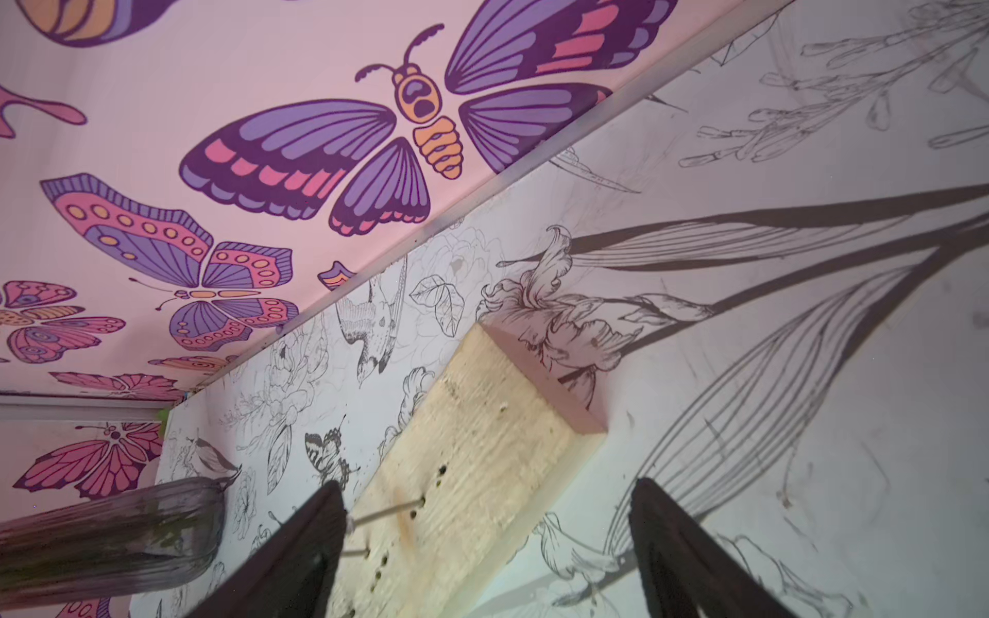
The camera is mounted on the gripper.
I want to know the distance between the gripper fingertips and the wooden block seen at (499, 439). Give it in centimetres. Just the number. 8.2
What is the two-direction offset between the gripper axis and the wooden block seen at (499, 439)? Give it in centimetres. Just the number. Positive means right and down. 0.6, 4.8
